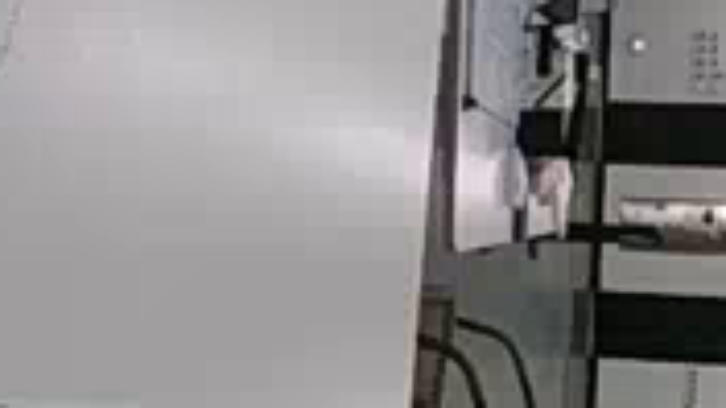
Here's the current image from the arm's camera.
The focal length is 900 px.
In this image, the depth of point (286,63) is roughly 459 mm.
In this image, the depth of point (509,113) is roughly 1539 mm.
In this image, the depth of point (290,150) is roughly 476 mm.
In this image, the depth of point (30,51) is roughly 288 mm.
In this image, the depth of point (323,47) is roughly 505 mm.
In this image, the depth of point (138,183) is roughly 350 mm.
